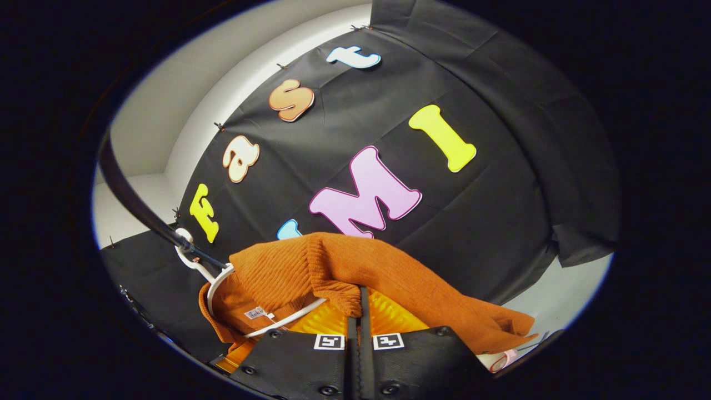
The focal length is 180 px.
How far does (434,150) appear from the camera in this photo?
57.6 cm

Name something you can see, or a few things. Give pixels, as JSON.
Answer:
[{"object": "hanger", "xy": [222, 278]}, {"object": "sweater", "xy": [355, 266]}]

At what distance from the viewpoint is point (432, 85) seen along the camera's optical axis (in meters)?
0.56

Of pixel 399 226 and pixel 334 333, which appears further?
pixel 399 226

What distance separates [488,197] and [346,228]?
572 millimetres

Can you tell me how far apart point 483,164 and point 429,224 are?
0.35 meters

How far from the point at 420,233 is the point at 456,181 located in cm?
25.1

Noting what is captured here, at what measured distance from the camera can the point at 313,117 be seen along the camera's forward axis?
67.3 centimetres

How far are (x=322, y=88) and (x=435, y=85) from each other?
0.52 meters

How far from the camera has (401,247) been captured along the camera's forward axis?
61.6 centimetres

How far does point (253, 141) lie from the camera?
0.71 meters

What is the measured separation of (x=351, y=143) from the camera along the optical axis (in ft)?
2.09

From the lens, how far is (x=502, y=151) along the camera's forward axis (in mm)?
522

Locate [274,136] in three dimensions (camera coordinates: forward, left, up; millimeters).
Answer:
(700, 379, 354)

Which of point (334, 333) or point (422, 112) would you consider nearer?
point (334, 333)

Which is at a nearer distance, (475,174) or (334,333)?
(334,333)

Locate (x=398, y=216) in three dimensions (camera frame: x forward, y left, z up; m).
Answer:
(0.607, -0.145, -0.047)

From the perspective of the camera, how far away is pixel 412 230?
0.61 m
